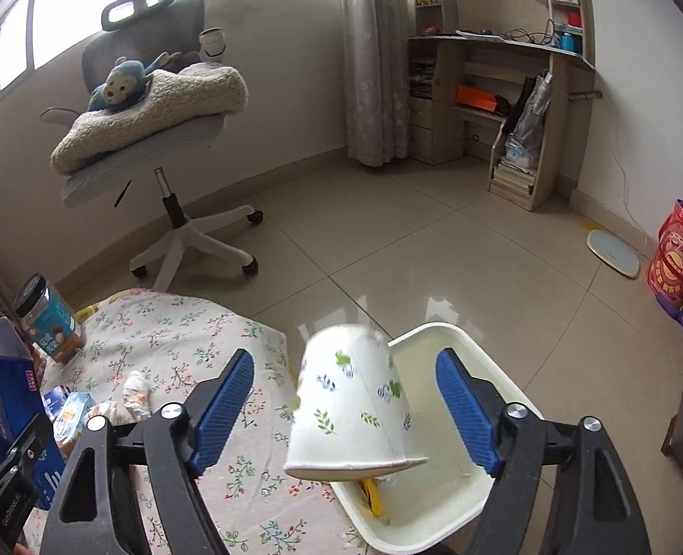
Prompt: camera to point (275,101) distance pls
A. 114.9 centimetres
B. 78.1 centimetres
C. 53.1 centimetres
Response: A

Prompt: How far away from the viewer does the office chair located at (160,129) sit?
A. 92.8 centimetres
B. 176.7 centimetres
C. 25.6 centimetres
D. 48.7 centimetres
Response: D

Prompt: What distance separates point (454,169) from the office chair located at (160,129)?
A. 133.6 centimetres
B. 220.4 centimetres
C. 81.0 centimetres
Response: A

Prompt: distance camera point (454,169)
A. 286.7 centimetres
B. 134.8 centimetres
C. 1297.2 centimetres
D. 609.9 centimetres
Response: B

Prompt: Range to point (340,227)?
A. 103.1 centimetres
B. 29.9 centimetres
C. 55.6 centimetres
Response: A

